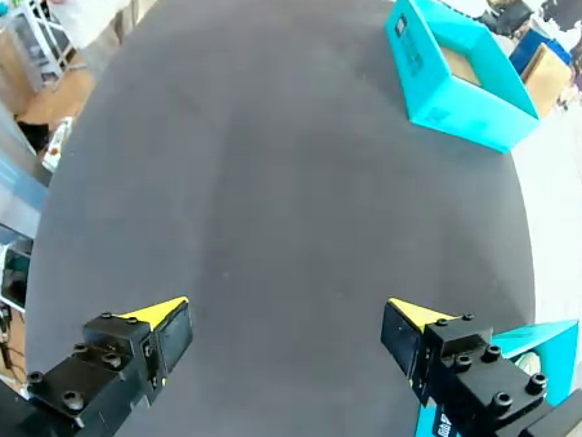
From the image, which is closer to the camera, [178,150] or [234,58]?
[178,150]

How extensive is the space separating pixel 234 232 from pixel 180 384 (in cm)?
22.5

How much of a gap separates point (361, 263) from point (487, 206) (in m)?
0.312

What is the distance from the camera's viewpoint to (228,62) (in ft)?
1.491

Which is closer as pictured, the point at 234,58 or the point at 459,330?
the point at 459,330

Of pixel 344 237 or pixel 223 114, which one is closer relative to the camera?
pixel 344 237

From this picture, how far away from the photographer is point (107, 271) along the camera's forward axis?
315 millimetres

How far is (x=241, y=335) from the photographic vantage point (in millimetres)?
321

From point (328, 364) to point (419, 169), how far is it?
1.145 ft

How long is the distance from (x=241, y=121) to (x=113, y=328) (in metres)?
0.396

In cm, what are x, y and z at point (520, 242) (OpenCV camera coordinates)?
(49.8, 6.1, 43.1)

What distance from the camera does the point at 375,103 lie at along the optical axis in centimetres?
46.9

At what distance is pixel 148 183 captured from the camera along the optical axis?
0.362m

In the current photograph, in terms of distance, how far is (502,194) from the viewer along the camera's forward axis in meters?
0.459

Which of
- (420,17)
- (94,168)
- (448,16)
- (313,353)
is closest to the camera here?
(313,353)

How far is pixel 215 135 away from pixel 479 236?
0.498 meters

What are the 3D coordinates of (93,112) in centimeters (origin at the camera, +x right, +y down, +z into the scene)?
(-37.4, -19.4, 38.3)

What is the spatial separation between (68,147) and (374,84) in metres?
0.606

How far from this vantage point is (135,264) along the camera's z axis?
0.326 meters

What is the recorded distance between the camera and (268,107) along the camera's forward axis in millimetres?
430

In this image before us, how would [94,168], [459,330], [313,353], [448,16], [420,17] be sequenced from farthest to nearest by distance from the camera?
[448,16], [420,17], [94,168], [313,353], [459,330]

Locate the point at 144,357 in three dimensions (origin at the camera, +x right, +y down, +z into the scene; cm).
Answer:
(-4.8, 4.6, 7.1)

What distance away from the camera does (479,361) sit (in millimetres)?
56
